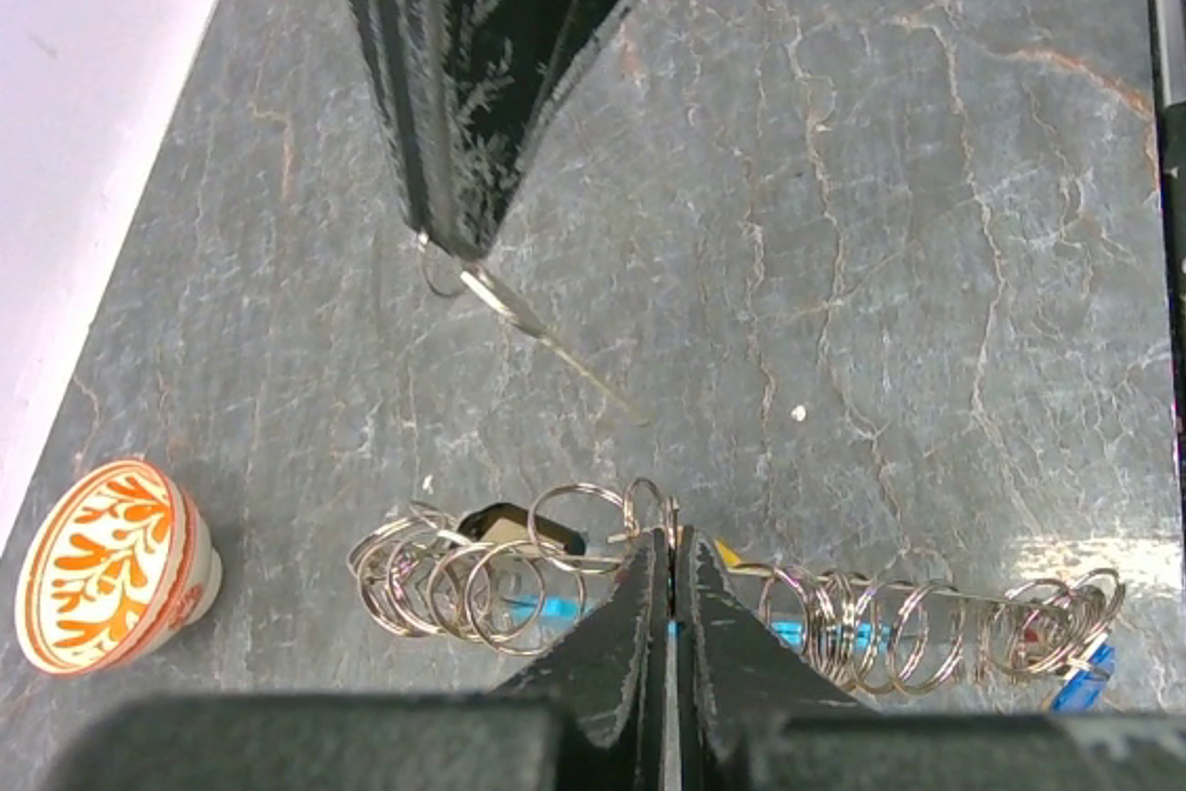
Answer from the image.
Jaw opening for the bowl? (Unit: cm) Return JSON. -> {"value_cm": 11.5}
